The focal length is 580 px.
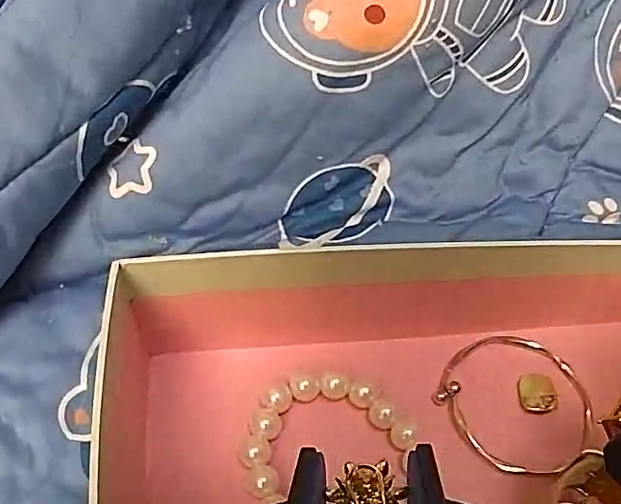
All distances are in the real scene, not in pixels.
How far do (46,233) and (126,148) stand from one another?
42 mm

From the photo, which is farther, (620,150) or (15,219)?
(620,150)

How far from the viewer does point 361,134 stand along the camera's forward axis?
21.4 centimetres

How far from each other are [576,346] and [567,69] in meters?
0.119

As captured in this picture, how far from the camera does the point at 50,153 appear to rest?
0.167 meters

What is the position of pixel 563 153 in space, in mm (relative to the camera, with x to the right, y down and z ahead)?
(111, -46, 239)

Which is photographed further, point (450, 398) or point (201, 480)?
point (450, 398)

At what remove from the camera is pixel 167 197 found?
0.202 metres

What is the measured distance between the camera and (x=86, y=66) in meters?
0.165

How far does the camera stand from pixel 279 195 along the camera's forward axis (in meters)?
0.217

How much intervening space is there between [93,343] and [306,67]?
0.383 feet

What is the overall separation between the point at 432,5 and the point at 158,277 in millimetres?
128

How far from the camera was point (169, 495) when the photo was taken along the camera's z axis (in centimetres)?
15.4

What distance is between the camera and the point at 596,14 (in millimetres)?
213

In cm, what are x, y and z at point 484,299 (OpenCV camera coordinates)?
(5.6, 1.5, 17.9)

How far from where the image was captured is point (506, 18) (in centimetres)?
19.8

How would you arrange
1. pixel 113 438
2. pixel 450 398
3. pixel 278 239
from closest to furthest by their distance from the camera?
pixel 113 438 → pixel 450 398 → pixel 278 239
